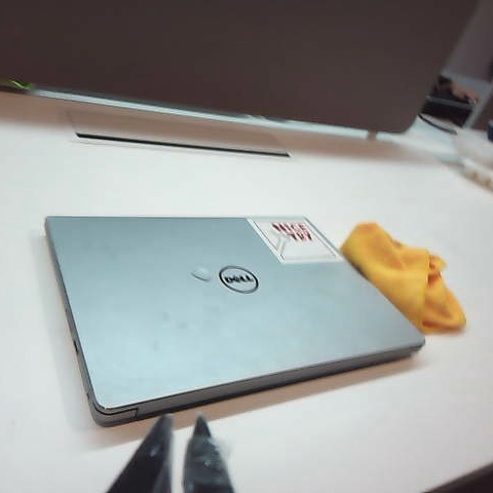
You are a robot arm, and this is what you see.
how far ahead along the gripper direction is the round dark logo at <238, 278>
320 mm
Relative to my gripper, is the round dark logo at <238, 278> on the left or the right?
right
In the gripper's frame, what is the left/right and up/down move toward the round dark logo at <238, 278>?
right 16 mm and down 168 mm
